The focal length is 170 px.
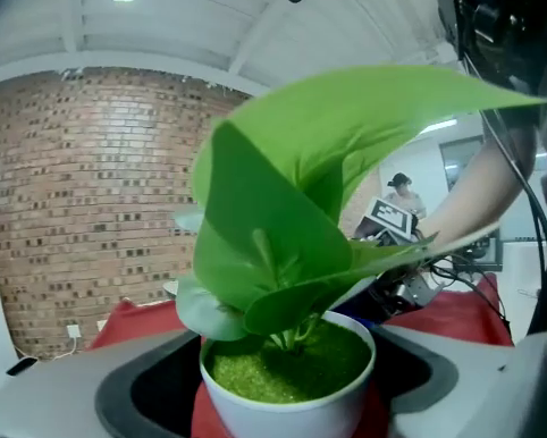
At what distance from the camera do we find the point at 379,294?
0.666ft

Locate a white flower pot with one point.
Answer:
(286, 419)

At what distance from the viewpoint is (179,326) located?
0.28 m

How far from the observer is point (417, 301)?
15.9 centimetres

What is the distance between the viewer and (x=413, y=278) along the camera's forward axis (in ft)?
0.58

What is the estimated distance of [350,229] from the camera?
3010 millimetres

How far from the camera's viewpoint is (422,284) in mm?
171

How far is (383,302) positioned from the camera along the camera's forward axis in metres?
0.20

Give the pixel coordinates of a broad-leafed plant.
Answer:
(305, 201)

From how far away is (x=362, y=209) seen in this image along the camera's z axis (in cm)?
340.4
